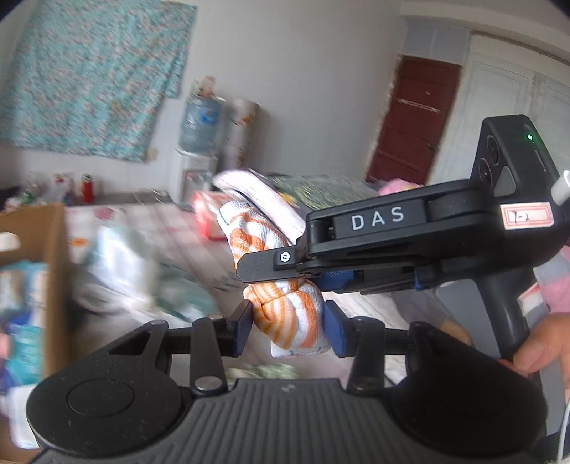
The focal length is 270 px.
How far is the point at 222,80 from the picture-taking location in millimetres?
1731

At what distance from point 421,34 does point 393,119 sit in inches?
48.59

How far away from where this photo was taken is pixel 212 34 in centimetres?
146.6

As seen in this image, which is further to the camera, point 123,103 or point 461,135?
point 461,135

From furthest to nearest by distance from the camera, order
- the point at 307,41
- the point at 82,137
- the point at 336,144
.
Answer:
the point at 336,144 → the point at 307,41 → the point at 82,137

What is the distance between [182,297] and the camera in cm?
28.0

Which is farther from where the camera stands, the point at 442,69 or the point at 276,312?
the point at 442,69

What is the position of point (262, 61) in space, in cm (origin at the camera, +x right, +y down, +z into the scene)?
(-20.5, -146.1, 179.7)

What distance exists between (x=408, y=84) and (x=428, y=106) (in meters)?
0.384

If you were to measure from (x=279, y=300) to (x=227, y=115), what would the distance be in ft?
6.505

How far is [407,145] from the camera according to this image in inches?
105.42

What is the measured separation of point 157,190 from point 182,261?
1.669 meters

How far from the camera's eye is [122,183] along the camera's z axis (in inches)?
67.55

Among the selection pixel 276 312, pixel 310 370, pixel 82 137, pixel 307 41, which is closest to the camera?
pixel 276 312

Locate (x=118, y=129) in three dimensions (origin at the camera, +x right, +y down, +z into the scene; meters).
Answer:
(-1.207, -0.798, 1.490)

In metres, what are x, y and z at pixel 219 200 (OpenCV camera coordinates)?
(-0.166, -0.100, 0.627)

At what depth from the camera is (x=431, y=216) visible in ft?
0.245

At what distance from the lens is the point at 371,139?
296.7 centimetres

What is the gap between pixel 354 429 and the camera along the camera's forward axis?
4.5cm

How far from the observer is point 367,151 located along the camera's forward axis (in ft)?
9.972

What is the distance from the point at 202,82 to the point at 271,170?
1092 millimetres

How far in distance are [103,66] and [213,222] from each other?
170.6cm
